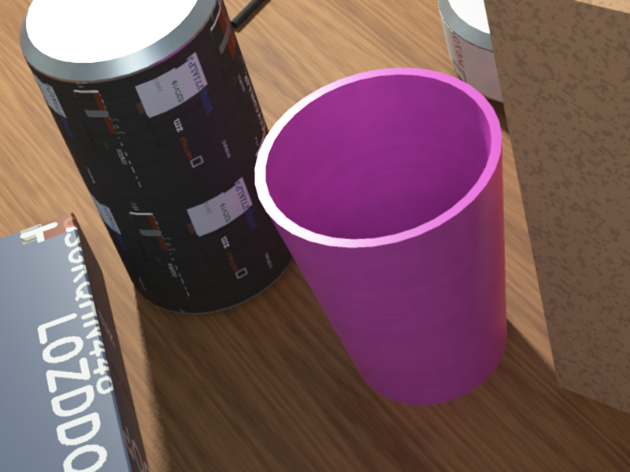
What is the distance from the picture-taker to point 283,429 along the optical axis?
0.53m

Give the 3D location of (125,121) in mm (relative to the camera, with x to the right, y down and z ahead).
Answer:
(-59, -36, 497)

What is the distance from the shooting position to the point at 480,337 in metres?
0.50

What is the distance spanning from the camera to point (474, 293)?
0.48 metres

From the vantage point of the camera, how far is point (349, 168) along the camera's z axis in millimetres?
515

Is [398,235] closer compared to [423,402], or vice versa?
[398,235]

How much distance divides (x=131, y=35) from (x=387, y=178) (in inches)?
3.83

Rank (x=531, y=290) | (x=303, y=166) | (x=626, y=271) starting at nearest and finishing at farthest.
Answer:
1. (x=626, y=271)
2. (x=303, y=166)
3. (x=531, y=290)

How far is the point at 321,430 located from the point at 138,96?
12.6 centimetres

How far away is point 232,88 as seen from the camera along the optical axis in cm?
51.4

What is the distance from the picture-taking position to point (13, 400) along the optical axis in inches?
20.38

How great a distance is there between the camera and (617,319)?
0.47 m

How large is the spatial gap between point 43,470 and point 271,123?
0.633 ft

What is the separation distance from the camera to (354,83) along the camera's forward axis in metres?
0.50

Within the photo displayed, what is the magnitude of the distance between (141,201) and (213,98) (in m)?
0.04

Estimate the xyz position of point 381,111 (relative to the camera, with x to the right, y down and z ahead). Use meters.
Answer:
(0.021, -0.040, 0.505)

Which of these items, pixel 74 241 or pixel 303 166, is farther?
pixel 74 241
